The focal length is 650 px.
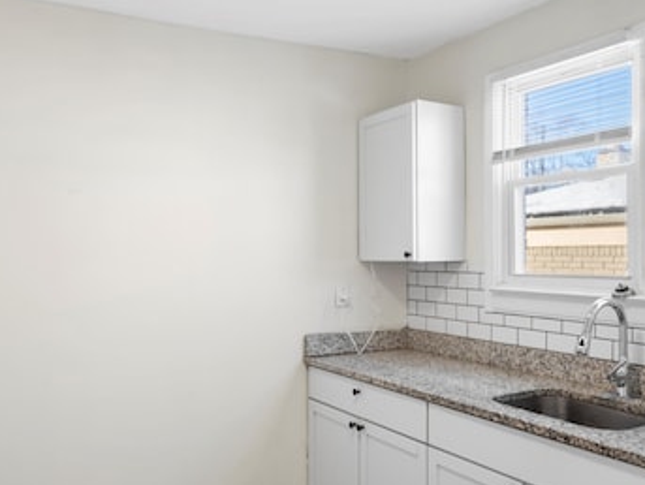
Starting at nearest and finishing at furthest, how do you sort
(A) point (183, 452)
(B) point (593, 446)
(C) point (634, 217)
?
1. (B) point (593, 446)
2. (C) point (634, 217)
3. (A) point (183, 452)

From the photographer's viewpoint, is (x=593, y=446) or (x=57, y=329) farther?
(x=57, y=329)

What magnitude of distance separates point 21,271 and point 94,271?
0.28 m

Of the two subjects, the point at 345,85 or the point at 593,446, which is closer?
the point at 593,446

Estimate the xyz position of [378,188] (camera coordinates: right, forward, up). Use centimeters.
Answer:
(29, 328, 27)

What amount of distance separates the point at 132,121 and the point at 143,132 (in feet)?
0.22

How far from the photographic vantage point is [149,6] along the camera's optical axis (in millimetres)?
2743

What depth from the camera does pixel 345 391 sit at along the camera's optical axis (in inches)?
116

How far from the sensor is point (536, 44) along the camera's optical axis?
2.81 m

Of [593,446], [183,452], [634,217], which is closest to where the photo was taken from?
[593,446]

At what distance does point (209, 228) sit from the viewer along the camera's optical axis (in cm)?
301

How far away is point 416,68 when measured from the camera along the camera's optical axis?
3.53 m

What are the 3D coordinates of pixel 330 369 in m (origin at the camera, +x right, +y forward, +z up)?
(0.04, 3.04, -0.60)

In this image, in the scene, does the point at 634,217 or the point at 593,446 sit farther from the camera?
the point at 634,217

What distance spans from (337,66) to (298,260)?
40.7 inches

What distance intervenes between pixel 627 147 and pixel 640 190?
0.21 meters

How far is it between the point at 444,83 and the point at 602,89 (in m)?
0.88

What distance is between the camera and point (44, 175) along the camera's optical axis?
264cm

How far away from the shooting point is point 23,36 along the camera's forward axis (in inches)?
103

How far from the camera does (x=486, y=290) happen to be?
3.06m

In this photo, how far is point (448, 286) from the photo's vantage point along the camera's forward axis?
129 inches

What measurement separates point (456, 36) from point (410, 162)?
0.69 metres

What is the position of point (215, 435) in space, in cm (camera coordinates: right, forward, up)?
(-50, 300, -90)
